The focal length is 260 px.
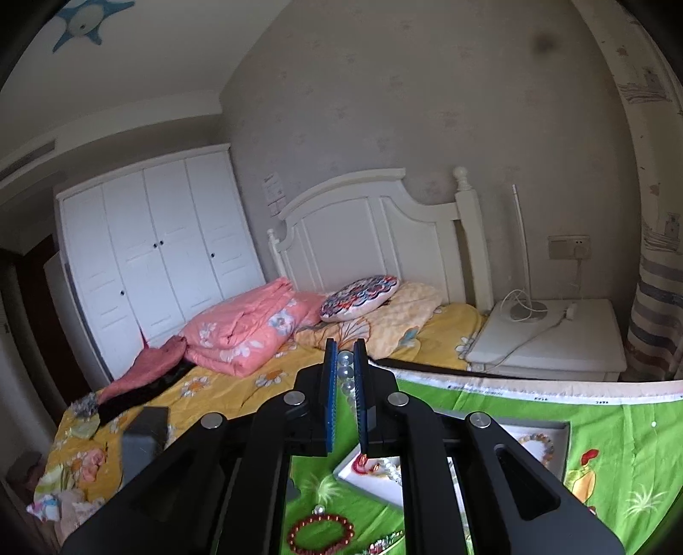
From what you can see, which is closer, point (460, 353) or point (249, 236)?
point (460, 353)

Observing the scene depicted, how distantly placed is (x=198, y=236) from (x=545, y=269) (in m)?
2.326

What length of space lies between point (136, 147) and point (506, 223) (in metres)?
2.754

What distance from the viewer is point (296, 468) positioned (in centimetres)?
33.9

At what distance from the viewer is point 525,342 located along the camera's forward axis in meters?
0.647

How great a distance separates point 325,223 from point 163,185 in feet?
4.904

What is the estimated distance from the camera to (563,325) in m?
0.622

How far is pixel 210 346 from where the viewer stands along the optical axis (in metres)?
1.085

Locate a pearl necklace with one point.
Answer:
(344, 370)

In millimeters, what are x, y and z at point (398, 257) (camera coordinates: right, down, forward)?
(254, -118, 1220)

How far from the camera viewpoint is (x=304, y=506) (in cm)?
26.4

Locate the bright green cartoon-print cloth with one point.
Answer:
(606, 431)

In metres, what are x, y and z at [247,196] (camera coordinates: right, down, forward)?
(-0.840, -0.745, 2.098)

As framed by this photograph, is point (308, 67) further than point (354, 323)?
Yes

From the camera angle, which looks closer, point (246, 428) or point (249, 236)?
point (246, 428)

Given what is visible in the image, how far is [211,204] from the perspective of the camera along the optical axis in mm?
2002

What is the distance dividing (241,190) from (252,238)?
1.503 feet

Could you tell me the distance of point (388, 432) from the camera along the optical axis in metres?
0.068

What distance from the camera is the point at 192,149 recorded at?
1.831 m

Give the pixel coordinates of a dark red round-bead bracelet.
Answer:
[320, 534]
